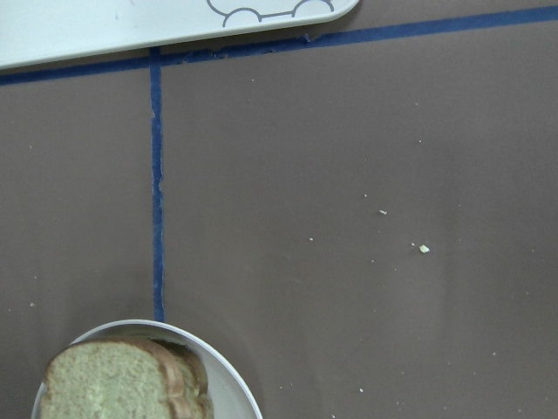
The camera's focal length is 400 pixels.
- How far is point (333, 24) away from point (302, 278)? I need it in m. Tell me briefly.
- A straight line from point (333, 24) to point (302, 278) would be 0.197 m long.
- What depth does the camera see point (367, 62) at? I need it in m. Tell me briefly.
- The camera sees point (367, 62) at a depth of 0.305 m.
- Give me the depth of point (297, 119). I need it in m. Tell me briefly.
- The camera is separated from point (297, 119) by 0.315 m.
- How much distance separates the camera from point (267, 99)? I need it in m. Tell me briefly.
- The depth of point (267, 99) is 0.320 m.
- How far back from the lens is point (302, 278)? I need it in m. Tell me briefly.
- In this image, the depth of point (302, 278) is roughly 0.313 m.
